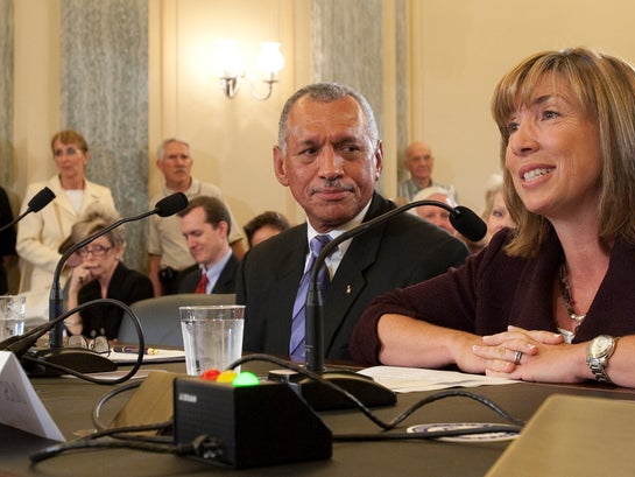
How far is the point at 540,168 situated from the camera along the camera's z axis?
2175mm

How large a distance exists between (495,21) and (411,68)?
0.81 m

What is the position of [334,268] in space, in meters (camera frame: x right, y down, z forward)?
(0.05, 0.08, 2.91)

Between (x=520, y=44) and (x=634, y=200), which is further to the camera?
(x=520, y=44)

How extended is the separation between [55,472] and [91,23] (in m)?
6.27

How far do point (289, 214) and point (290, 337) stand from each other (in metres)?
4.98

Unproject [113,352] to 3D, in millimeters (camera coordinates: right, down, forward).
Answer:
(-481, 269, 2540)

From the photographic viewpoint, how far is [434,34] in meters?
8.83

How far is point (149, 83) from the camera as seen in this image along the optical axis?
7.30m

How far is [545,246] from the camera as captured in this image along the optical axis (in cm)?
231

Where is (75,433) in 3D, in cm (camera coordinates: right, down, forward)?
(-28, 22, 124)

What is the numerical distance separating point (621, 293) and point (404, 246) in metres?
0.88

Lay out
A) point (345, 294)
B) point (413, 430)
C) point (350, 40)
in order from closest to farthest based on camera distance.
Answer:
point (413, 430), point (345, 294), point (350, 40)

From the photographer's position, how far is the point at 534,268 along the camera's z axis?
7.52ft

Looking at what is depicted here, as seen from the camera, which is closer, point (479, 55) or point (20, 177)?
point (20, 177)

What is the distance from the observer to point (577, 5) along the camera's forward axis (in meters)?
8.82

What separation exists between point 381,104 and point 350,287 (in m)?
5.61

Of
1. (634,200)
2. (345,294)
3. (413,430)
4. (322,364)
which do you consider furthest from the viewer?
(345,294)

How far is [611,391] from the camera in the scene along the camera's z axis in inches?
63.8

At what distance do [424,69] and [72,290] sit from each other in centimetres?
448

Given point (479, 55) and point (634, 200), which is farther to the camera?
point (479, 55)

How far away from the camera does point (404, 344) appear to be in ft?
7.31

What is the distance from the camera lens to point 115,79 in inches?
275
